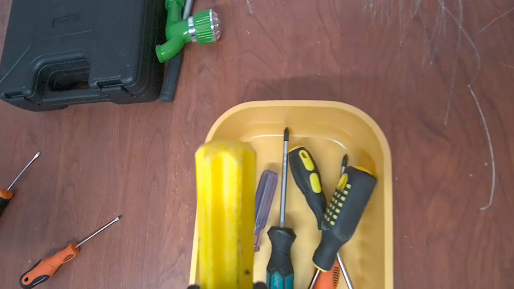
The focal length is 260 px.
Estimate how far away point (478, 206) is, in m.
0.251
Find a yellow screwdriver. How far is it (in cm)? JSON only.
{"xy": [226, 160], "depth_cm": 7.3}
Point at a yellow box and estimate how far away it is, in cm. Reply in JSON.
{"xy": [330, 125], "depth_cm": 27.1}
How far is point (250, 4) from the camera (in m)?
0.355
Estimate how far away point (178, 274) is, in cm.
31.3
